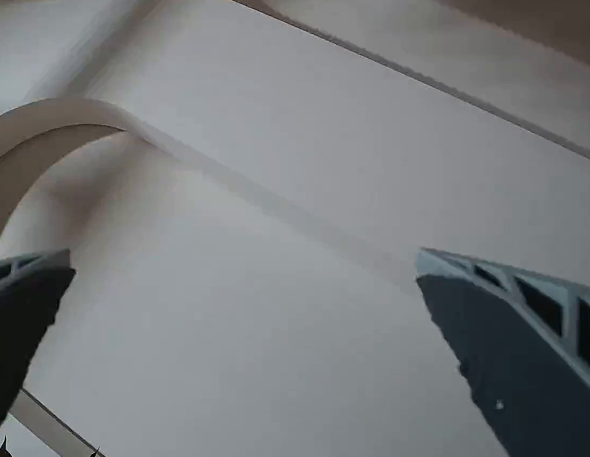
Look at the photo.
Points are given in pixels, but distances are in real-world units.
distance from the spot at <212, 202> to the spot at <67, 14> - 79 cm
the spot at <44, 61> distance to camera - 149 cm
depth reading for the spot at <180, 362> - 145 cm
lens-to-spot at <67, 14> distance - 154 cm
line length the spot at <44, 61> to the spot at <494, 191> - 136 cm
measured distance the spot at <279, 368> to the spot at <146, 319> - 39 cm
